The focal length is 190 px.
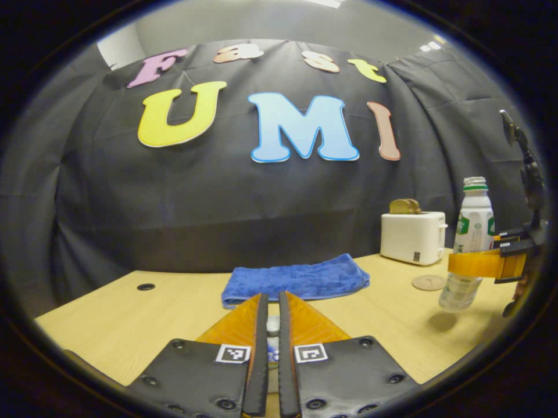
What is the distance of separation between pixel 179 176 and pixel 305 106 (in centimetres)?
52.5

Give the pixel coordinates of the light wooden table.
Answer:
(129,325)

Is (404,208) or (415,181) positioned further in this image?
(415,181)

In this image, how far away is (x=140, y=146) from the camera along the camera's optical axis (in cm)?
50.2

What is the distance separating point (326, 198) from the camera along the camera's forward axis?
1.917 ft

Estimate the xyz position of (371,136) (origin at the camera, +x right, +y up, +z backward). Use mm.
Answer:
(370, 327, -620)

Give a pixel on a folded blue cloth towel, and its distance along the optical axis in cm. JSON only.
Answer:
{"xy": [294, 281], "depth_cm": 41.7}

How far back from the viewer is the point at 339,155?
1.937 feet

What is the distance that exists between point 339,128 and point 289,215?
0.410 meters

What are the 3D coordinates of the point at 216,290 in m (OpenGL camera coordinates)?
(-0.166, -0.248, -0.433)

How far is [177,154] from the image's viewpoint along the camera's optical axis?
52.5 cm

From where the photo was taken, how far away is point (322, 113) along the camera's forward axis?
0.592m

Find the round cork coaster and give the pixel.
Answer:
(428, 283)

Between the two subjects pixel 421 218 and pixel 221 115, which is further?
pixel 221 115

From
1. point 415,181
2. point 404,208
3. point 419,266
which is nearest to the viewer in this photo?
point 419,266

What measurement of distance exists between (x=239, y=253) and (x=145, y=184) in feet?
1.383

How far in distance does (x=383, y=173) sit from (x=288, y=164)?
0.375 metres

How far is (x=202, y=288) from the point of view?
17.34 inches

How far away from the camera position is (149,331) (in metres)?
0.205

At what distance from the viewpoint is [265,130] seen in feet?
1.850
